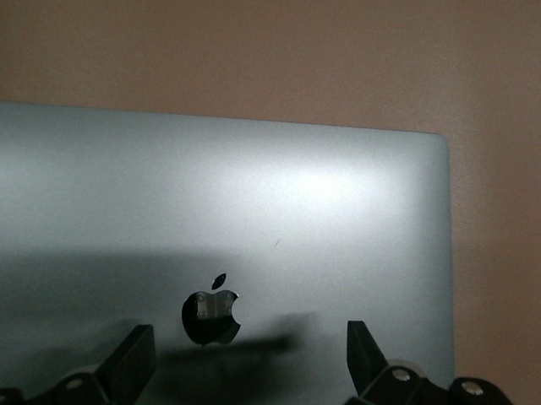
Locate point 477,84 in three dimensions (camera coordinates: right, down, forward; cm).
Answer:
(14.2, -8.5, 22.6)

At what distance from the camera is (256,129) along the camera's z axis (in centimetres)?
18.5

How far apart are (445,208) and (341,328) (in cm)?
10.1

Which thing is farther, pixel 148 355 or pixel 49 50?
pixel 49 50

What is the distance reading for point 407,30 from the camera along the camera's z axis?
0.217 m

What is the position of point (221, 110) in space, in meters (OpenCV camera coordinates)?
(-0.029, -0.054, 0.186)

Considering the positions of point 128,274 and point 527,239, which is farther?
point 527,239

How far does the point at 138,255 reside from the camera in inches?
6.54

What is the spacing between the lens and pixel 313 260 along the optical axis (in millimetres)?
186

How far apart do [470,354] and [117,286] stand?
217 mm

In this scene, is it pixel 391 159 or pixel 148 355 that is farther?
pixel 391 159

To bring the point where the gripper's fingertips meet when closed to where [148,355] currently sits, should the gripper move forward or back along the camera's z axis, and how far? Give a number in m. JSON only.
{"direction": "back", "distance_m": 0.021}

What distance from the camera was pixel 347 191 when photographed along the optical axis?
193 millimetres

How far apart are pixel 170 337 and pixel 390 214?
0.142 m

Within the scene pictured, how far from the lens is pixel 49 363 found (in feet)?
0.506

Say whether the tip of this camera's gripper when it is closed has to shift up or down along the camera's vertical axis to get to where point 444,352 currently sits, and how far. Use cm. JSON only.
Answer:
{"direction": "down", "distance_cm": 2.8}

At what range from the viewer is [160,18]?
0.182 metres

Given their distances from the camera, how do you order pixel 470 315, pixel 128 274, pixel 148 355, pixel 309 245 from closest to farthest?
pixel 148 355 → pixel 128 274 → pixel 309 245 → pixel 470 315

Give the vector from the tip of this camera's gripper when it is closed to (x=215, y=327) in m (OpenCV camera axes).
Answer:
(-0.020, 0.002, 0.008)

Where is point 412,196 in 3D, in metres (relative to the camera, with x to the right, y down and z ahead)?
(0.086, -0.006, 0.203)

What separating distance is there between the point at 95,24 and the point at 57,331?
0.159 metres

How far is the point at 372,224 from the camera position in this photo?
196mm

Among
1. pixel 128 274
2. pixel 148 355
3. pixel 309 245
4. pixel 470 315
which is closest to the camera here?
pixel 148 355

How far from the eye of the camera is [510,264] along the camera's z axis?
0.724ft

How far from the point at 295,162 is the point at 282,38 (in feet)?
0.253

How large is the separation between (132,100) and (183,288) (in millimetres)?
104

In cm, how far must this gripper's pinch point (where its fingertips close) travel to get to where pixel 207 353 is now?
2.9
